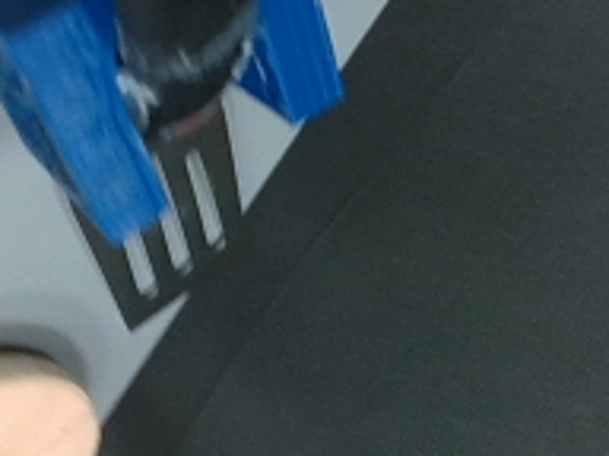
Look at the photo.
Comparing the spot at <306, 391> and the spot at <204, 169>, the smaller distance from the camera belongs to the spot at <204, 169>.
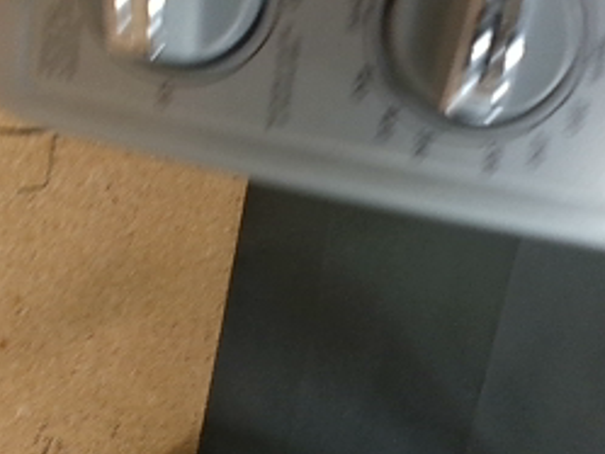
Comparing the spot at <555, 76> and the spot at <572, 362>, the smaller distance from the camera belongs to the spot at <555, 76>.
